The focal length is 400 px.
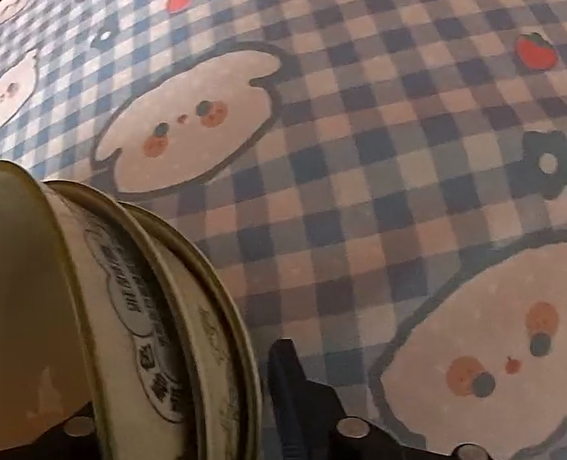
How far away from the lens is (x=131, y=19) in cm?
24.4

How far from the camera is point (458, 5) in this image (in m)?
0.17

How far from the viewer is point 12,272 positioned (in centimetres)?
12.0

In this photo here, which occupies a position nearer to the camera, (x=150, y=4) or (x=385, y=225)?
(x=385, y=225)

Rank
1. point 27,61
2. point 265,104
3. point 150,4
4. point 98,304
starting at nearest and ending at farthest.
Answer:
point 98,304
point 265,104
point 150,4
point 27,61

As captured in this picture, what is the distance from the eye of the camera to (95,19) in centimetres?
26.1

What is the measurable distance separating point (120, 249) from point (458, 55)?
0.560 ft

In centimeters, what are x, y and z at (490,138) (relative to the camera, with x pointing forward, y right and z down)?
(15.1, 8.8, -3.8)

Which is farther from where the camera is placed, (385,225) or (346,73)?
(346,73)

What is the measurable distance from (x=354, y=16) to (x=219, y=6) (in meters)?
0.09

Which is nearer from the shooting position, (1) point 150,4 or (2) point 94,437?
(2) point 94,437

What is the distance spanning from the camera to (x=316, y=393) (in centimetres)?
9.3

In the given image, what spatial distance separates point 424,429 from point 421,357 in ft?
0.09

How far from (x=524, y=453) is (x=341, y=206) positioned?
126 millimetres

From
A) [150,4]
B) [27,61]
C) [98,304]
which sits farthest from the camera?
[27,61]

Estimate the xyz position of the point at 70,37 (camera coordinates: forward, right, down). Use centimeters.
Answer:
(26.6, -16.5, -16.0)

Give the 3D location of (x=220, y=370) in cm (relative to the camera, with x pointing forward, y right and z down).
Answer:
(8.4, -1.3, 3.1)

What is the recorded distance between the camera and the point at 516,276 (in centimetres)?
13.6

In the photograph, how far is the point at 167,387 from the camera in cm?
6.8

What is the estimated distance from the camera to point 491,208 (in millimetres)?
145

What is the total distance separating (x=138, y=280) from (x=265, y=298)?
9.4cm

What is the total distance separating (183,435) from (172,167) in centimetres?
15.1

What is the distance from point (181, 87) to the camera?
209mm
